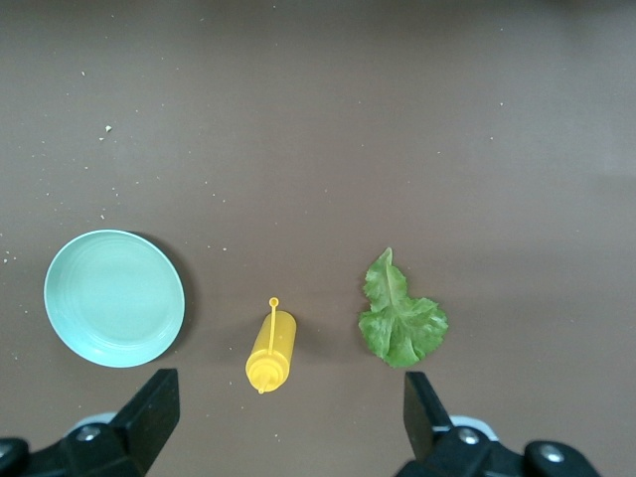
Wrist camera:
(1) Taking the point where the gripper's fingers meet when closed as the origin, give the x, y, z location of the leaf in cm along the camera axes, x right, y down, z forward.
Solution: [12.7, 6.4, 38.1]
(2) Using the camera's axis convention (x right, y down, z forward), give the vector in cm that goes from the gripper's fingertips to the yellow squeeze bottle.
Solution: [-4.2, 6.6, 24.5]
